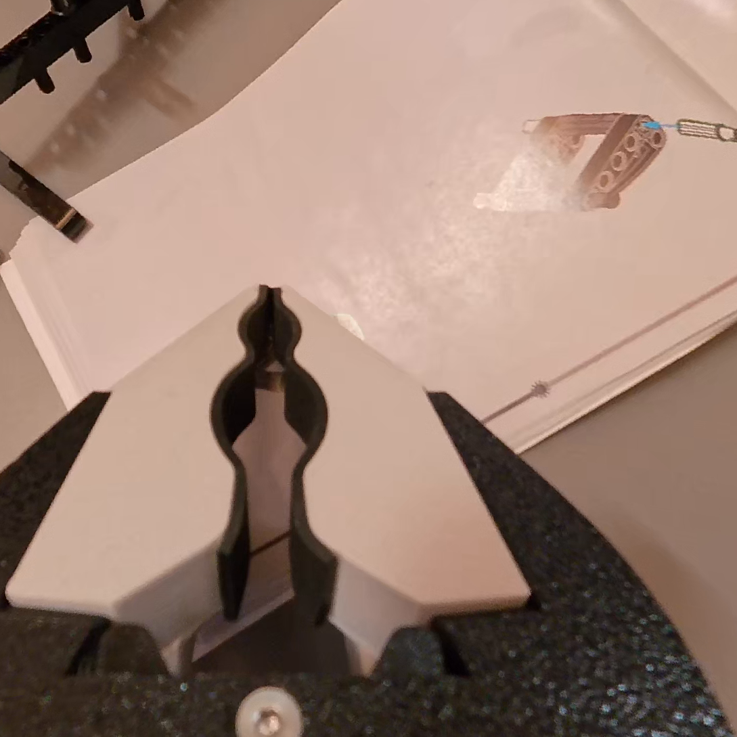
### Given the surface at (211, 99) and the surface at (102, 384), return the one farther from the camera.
The surface at (211, 99)

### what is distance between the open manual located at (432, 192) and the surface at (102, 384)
10.6 centimeters

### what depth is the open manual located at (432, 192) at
15.1 centimeters

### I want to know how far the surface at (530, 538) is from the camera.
7.8 centimeters

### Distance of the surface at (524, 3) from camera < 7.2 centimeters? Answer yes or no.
No

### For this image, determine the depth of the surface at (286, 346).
12.1 centimeters

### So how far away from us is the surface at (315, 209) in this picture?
15.6 centimeters

